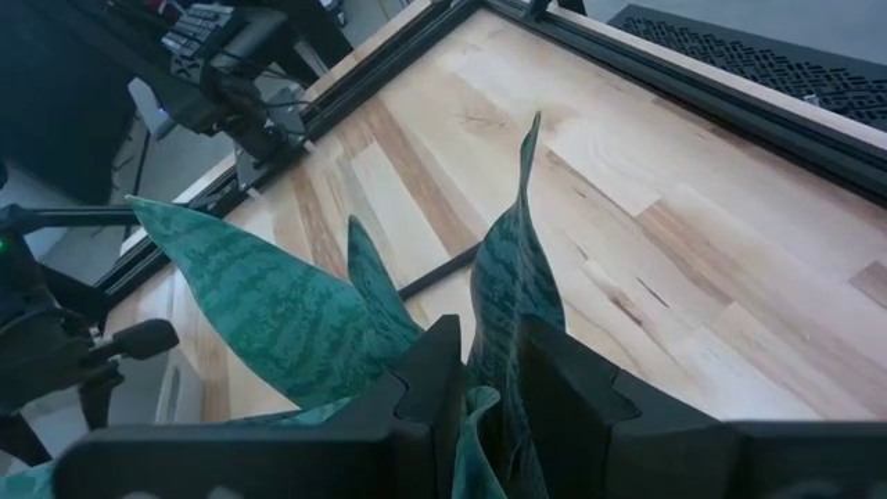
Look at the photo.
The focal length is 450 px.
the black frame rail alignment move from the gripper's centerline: Right 23 cm, then up 1 cm
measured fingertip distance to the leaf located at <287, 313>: 8 cm
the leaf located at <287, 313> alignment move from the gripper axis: Left 7 cm, then down 2 cm
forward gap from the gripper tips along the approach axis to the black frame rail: 18 cm
